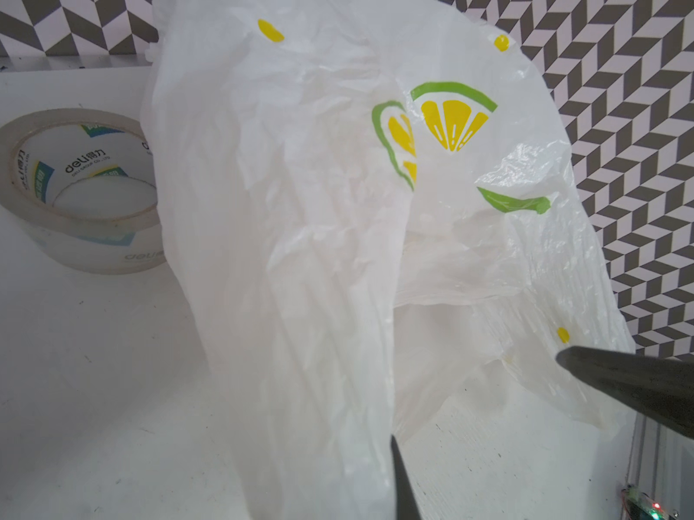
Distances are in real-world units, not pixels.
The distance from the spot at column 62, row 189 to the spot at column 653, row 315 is 74.8 centimeters.
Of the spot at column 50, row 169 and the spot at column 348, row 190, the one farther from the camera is the spot at column 50, row 169.
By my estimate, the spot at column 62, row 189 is 23.9 centimeters from the camera.
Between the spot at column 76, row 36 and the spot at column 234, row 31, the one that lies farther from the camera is the spot at column 76, row 36.
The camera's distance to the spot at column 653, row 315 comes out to 43.0 centimeters.
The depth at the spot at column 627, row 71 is 36.0 centimeters.
